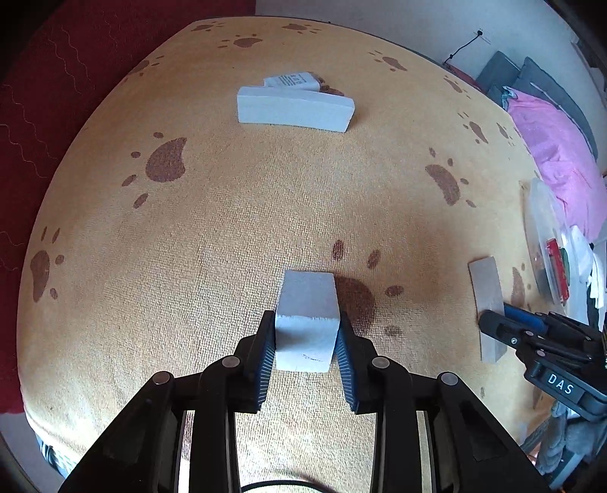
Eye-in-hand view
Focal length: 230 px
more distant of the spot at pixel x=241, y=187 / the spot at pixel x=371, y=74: The spot at pixel x=371, y=74.
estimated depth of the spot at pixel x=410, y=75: 9.7 in.
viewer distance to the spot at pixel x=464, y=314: 6.0 in.
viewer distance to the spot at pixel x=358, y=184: 6.5 in.
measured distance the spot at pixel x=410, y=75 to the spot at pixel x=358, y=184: 10.4 in.
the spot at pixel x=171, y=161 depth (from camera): 5.8 in.
